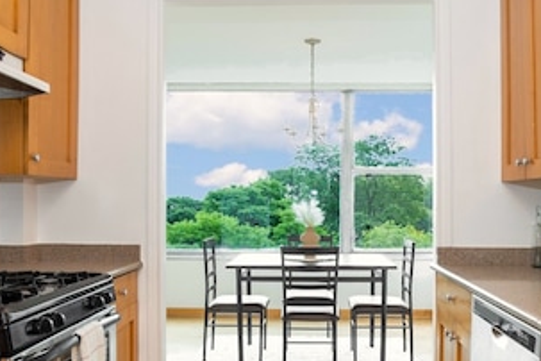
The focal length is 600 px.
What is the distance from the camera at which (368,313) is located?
167 inches

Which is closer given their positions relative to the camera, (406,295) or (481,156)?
(481,156)

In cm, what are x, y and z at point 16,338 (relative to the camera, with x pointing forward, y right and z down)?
(165, -68, 43)

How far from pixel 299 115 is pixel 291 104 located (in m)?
0.14

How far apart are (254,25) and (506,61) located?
219 centimetres

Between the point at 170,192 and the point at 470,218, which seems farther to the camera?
the point at 170,192

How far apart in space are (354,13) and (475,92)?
1.54 meters

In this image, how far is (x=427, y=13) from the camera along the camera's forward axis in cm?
393

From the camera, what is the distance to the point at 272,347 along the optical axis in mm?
4921

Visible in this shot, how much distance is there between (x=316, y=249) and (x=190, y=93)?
3.03 m

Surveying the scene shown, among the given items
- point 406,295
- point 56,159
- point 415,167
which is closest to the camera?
point 56,159

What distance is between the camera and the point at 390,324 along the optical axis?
560cm

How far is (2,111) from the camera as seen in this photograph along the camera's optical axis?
259 cm

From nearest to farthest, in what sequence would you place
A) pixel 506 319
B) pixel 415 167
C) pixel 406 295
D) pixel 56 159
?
pixel 506 319 → pixel 56 159 → pixel 406 295 → pixel 415 167

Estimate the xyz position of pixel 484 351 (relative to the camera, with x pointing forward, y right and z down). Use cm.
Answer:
(190, 71, 56)

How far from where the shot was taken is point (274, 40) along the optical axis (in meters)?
4.82

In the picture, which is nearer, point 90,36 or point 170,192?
point 90,36

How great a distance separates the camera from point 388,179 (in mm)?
6291

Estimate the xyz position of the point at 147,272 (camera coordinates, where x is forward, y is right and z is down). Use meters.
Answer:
(2.93, -0.59, 0.45)

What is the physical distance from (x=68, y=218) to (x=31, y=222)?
0.55 ft

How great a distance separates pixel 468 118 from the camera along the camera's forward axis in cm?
280

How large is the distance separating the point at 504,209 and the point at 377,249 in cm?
355

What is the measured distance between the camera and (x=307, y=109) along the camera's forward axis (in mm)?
6355
